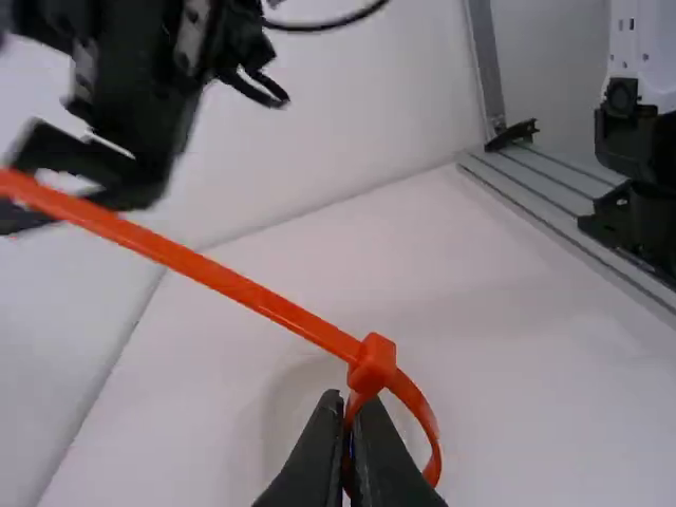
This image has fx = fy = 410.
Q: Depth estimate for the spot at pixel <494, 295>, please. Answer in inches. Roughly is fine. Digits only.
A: 19
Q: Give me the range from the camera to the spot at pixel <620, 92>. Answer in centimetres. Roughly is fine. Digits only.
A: 33
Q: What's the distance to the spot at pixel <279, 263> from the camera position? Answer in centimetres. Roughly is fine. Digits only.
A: 76
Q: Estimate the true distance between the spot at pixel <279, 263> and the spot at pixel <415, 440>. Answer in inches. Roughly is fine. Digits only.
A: 18
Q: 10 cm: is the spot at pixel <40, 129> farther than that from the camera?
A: yes
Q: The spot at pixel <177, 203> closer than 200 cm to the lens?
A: yes
